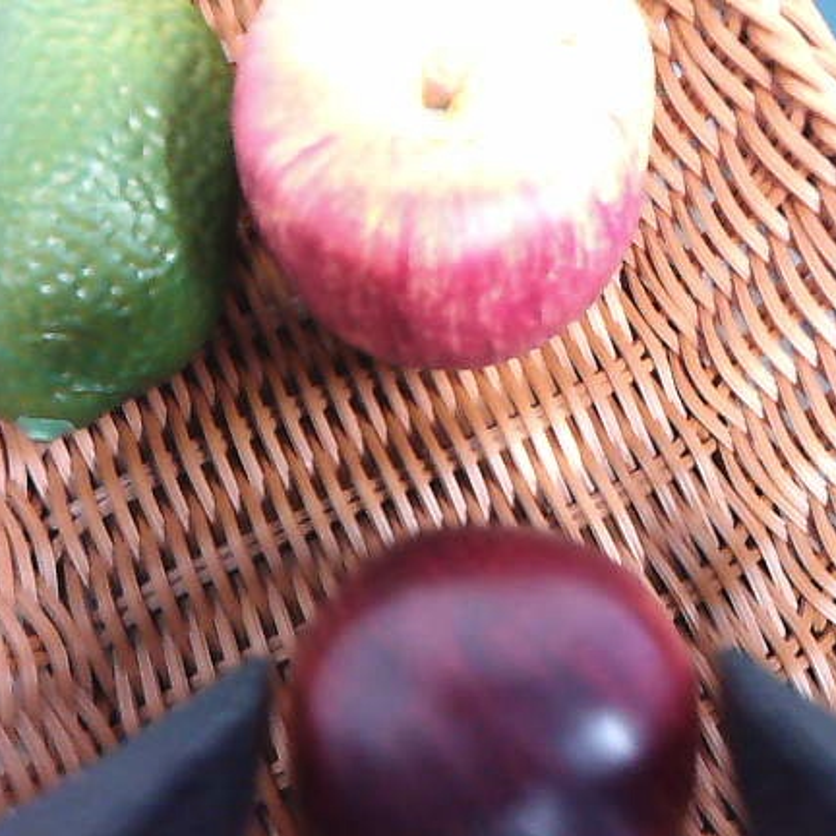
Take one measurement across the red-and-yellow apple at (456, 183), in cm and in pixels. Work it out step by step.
Actual size ≈ 6.1 cm
Endpoints: (242, 183), (643, 183)
Size in the image = 643 - 242 = 401 px
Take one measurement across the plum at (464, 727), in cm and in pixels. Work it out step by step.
Actual size ≈ 5.5 cm
Endpoints: (287, 727), (697, 727)
Size in the image = 697 - 287 = 410 px
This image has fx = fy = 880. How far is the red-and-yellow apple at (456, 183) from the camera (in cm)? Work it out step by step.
Depth = focal length · actual size / size in the image = 880 · 6.1 / 401 = 13.4 cm
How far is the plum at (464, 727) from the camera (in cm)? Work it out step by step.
Depth = focal length · actual size / size in the image = 880 · 5.5 / 410 = 11.8 cm
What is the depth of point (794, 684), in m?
0.172
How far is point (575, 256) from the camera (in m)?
0.134
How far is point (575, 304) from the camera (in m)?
0.144
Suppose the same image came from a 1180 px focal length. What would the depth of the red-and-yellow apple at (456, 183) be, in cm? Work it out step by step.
Depth = focal length · actual size / size in the image = 1180 · 6.1 / 401 = 18.0 cm
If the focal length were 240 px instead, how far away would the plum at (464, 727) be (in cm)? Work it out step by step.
Depth = focal length · actual size / size in the image = 240 · 5.5 / 410 = 3.2 cm
